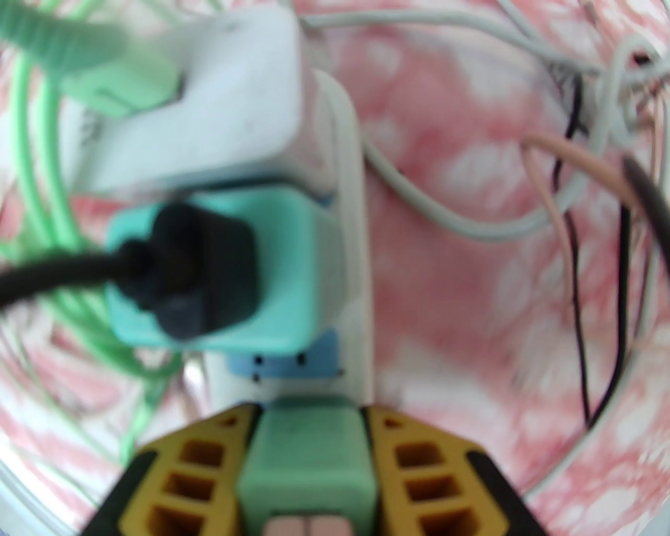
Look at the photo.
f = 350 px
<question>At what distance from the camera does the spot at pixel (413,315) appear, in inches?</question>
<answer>5.1in</answer>
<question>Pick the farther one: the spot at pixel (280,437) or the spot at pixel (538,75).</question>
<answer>the spot at pixel (538,75)</answer>
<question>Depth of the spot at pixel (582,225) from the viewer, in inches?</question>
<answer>4.7in</answer>
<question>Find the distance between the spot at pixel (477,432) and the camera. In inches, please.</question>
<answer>5.0in</answer>
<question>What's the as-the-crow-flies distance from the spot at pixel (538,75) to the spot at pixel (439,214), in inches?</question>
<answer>3.5in</answer>
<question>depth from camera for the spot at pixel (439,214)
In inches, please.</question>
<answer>4.9in</answer>
